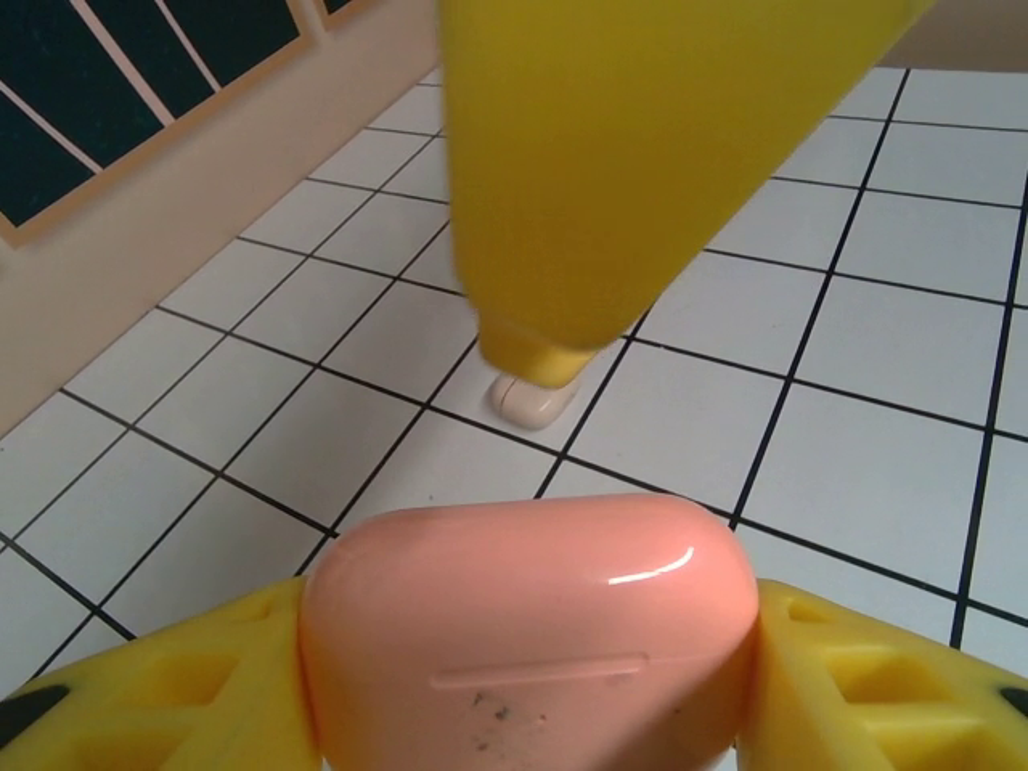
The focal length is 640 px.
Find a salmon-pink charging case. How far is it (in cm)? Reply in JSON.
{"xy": [551, 635], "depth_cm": 7.2}
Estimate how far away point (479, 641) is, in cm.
7.1
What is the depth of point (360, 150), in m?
0.663
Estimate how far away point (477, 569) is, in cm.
7.3
